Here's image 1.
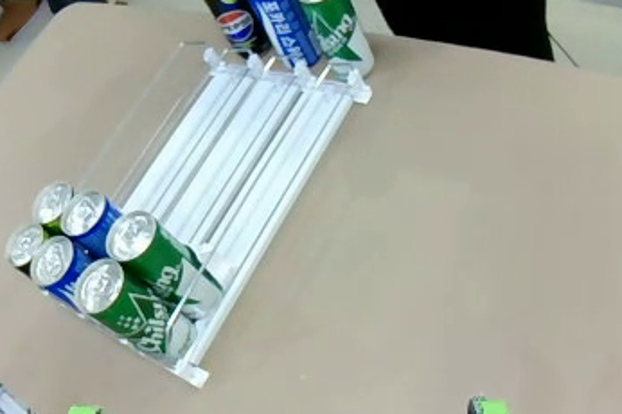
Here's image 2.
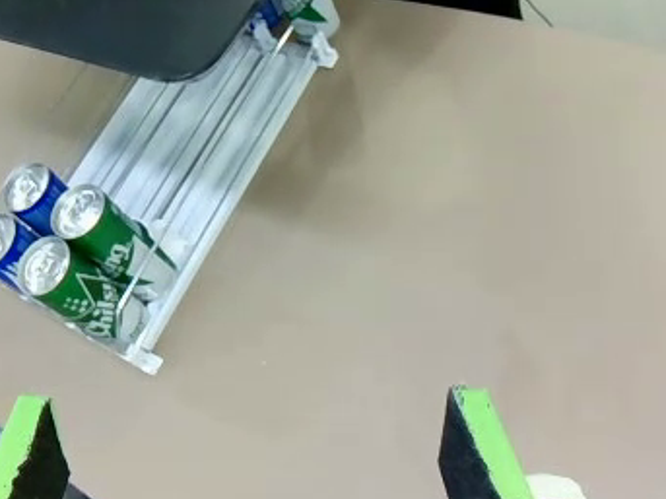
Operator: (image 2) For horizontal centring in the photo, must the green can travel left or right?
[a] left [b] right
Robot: b
